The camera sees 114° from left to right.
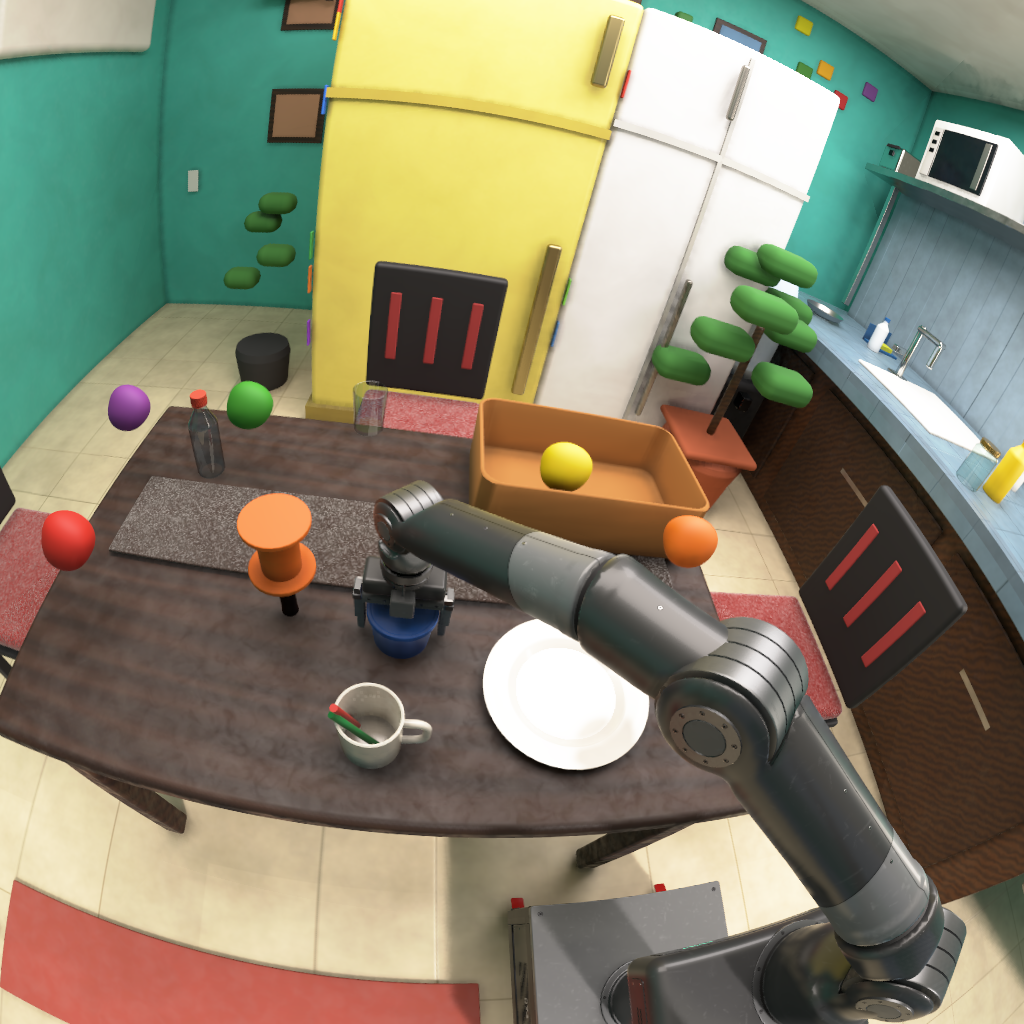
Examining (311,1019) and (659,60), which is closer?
(311,1019)

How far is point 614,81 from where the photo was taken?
138.0 cm

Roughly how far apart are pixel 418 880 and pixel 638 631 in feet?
3.795

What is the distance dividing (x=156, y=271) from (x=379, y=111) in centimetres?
240.6

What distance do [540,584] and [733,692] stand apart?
0.179m

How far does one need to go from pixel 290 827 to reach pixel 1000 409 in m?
3.531

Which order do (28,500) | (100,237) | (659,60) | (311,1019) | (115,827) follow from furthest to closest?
(100,237) → (28,500) → (659,60) → (115,827) → (311,1019)

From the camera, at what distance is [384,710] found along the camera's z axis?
63.2 centimetres

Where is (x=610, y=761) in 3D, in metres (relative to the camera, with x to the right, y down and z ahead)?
(0.138, 0.350, 0.657)

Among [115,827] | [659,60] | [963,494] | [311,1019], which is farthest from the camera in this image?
[659,60]

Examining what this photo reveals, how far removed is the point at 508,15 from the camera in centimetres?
119.7

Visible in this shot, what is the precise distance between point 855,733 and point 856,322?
2.817 metres

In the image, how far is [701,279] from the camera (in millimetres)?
1946

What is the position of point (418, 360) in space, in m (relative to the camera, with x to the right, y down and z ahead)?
(-0.312, -0.506, 1.654)

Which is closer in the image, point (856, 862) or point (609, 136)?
point (856, 862)

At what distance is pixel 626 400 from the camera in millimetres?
2371

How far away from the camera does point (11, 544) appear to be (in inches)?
35.95

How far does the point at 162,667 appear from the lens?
2.011 ft

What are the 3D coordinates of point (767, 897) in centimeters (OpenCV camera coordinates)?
(78.2, 118.0, 113.3)

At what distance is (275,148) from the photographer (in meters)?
2.398

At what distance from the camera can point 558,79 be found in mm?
1379

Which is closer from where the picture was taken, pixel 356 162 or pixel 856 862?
pixel 856 862

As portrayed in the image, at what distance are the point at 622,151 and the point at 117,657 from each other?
210.5 cm
